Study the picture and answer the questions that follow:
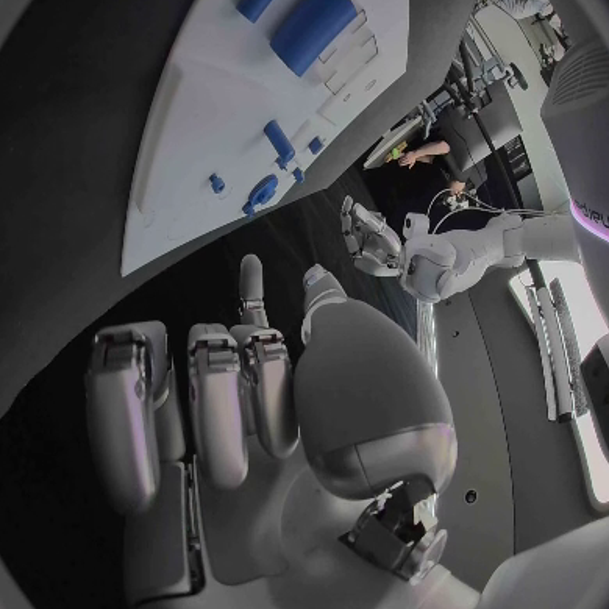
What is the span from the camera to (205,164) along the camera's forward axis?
0.163 meters

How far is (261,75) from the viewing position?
0.123 m

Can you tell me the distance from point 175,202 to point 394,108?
2.004 ft

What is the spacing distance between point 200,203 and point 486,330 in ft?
7.409

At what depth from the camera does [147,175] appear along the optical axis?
0.117 metres

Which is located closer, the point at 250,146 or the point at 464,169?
the point at 250,146

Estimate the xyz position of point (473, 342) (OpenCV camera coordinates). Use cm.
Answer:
(157.1, 28.4, 156.0)

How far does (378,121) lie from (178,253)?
58.3 centimetres

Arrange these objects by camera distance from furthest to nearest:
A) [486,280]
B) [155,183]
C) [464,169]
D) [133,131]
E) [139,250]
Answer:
1. [486,280]
2. [464,169]
3. [139,250]
4. [155,183]
5. [133,131]

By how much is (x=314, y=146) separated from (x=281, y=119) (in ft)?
0.417

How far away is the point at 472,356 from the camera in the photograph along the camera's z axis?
1483 mm

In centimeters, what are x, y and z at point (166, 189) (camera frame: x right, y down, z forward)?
(-11.6, -7.8, 14.3)

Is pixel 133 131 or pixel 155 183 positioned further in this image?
pixel 155 183

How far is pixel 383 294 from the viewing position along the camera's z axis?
5.999ft

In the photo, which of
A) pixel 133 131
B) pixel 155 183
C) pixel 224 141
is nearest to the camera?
pixel 133 131

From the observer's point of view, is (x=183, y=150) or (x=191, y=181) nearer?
(x=183, y=150)

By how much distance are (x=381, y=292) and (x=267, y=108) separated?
1803mm

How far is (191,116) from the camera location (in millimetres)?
106

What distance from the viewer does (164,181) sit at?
135 millimetres

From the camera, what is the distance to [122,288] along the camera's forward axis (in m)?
0.225

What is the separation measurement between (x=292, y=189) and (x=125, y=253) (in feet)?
1.377

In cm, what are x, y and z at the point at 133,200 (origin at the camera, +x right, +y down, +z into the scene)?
(-14.5, -7.1, 13.4)

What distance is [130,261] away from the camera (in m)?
0.192
